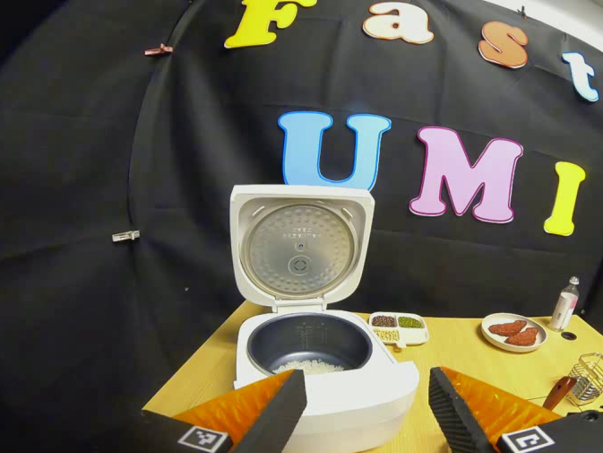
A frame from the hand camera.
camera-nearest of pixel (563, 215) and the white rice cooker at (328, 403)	white rice cooker at (328, 403)
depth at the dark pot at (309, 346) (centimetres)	53.3
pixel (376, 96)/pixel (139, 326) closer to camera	pixel (376, 96)
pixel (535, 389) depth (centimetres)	36.3
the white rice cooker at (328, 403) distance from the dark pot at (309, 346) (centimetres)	27.6
